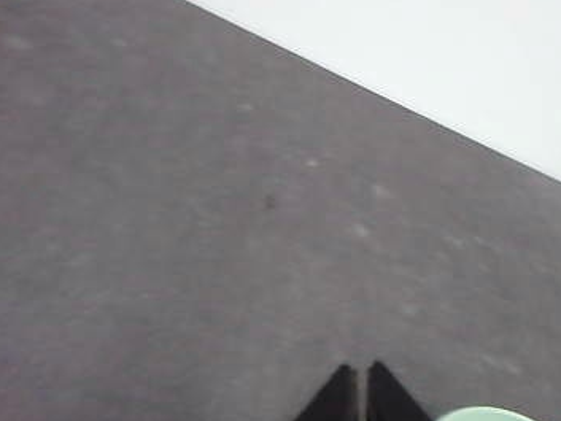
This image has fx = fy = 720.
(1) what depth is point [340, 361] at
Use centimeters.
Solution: Point [340, 361] sits about 43.7 centimeters away.
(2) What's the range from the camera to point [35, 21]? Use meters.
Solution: It's roughly 0.590 meters from the lens.
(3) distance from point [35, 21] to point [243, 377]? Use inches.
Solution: It's about 13.8 inches.
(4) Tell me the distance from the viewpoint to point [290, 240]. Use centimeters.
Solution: 50.8 centimeters from the camera.
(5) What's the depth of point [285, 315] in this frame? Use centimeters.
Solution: It's 44.8 centimeters away.
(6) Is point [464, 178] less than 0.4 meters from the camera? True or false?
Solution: false
